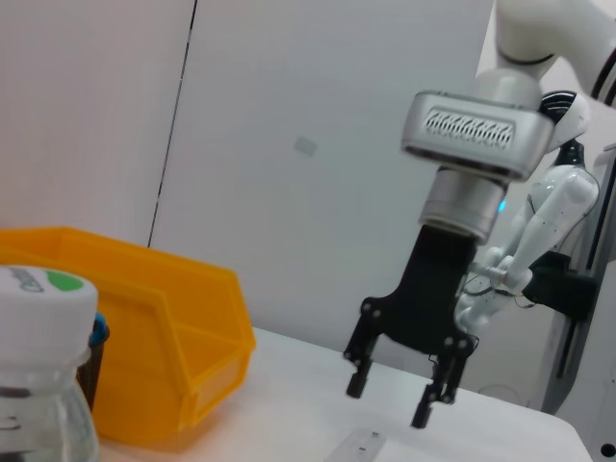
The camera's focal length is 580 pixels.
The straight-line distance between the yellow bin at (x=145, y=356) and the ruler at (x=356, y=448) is 20 centimeters.
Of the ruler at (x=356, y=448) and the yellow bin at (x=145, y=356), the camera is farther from the ruler.
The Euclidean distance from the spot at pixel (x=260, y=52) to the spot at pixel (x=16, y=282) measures 73 centimeters.
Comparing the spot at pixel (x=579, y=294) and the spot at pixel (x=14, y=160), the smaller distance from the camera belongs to the spot at pixel (x=14, y=160).
